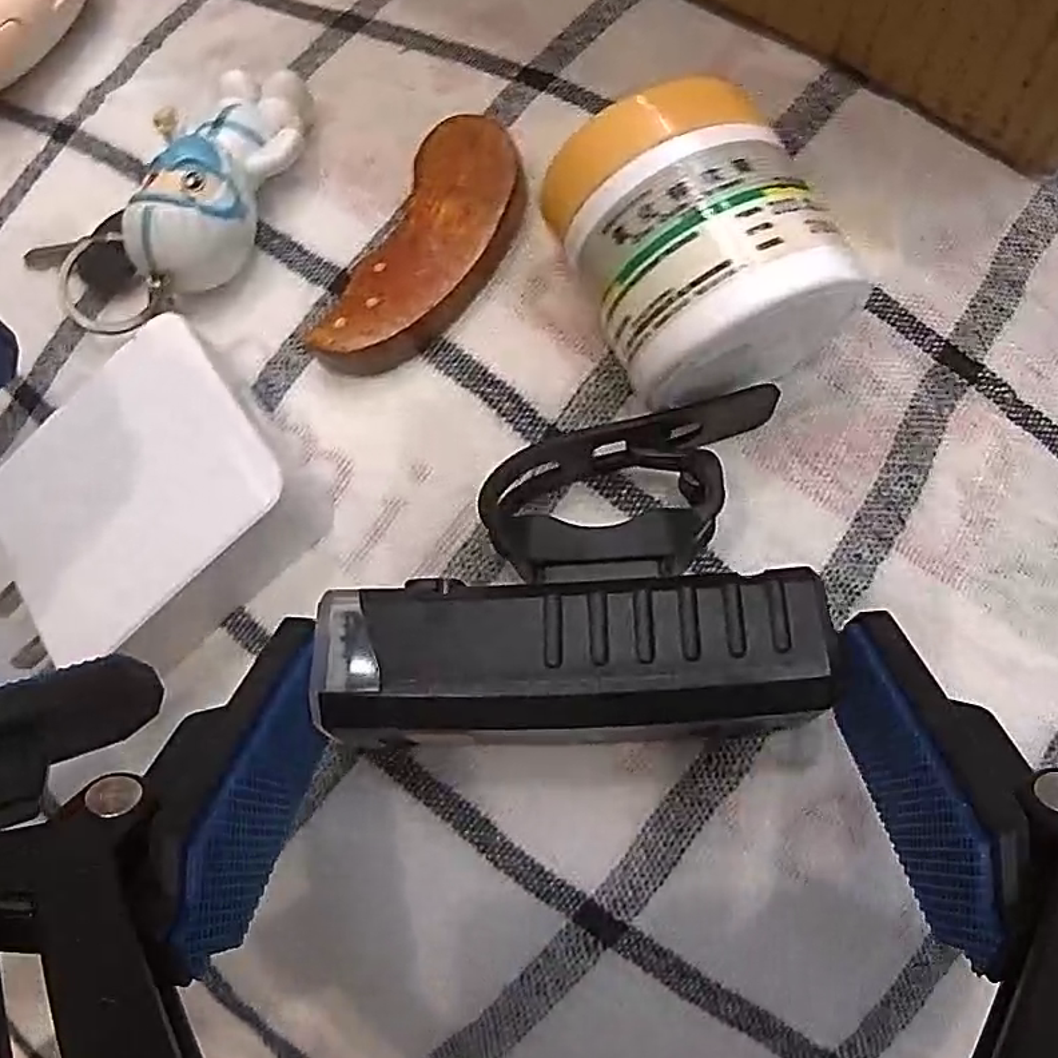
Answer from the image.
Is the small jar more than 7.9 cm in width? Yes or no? No.
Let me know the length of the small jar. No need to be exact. Approx. 5 cm.
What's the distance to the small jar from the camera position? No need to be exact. Approx. 11 cm.
